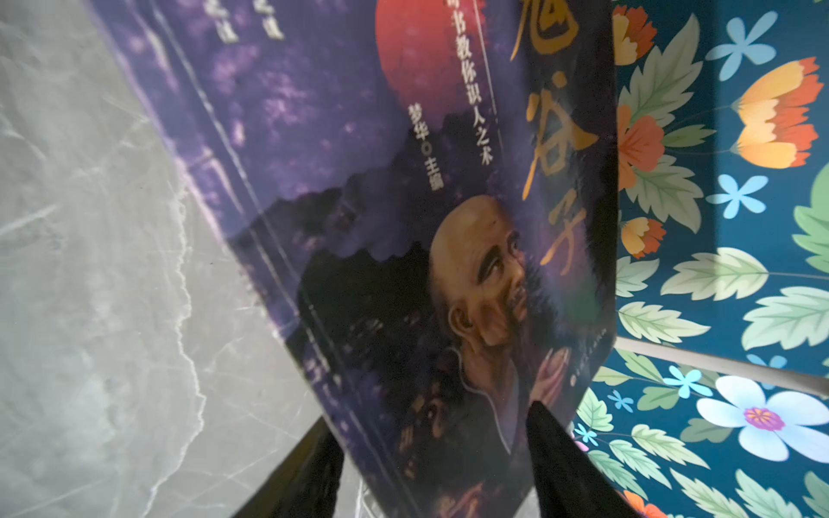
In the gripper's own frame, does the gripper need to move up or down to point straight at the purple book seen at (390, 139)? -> up
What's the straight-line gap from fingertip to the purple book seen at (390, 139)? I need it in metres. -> 0.080 metres
